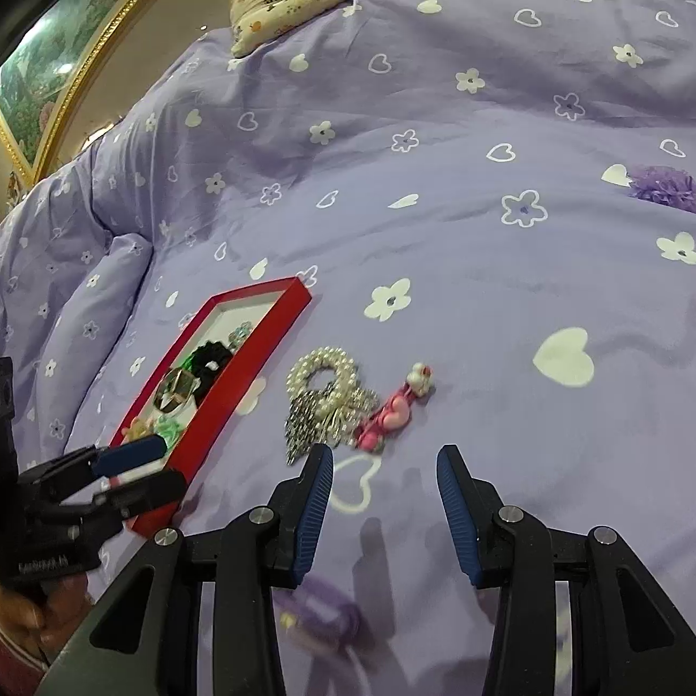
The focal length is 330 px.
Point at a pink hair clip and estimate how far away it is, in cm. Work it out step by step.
Position in the image: (393, 414)
Opposite edges: (360, 449), (431, 370)
Size in pixels = sqrt((431 - 360)^2 + (449 - 370)^2) = 106 px
Actual size ≈ 6.1 cm
Depth = focal length * actual size / size in pixels = 330 * 6.1 / 106 = 19.0 cm
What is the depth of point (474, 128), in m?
0.35
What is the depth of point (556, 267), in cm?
20.4
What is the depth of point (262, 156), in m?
0.46
